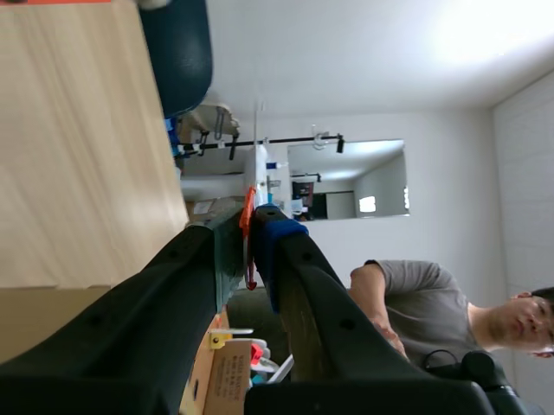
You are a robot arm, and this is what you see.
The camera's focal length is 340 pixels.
Between the point at column 535, row 365 and the person at column 416, row 293, the greater distance from the camera belongs to the point at column 535, row 365.
In this image, the depth of the point at column 383, row 132 is roughly 2.61 meters.
The point at column 364, row 167 is at a depth of 2.93 meters.
Between the point at column 383, row 132 and the person at column 416, row 293, the distance is 1.86 meters.
The depth of the point at column 475, row 42 is 1.67 meters.
Depth comparison of the point at column 220, row 173 and the point at column 78, row 271: the farther is the point at column 220, row 173.
Relative to the camera, the point at column 18, row 60 sits at a depth of 0.24 meters.
